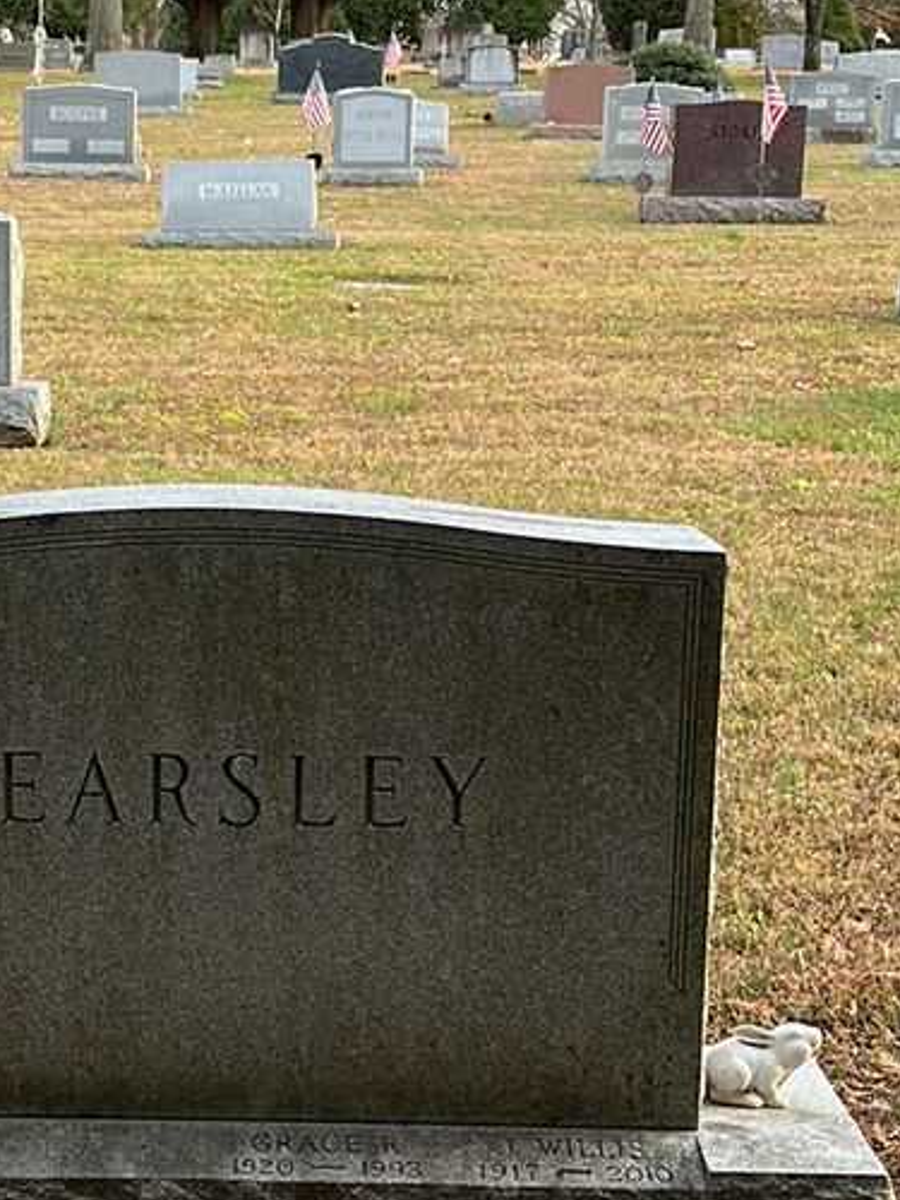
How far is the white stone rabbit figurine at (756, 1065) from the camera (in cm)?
371.1
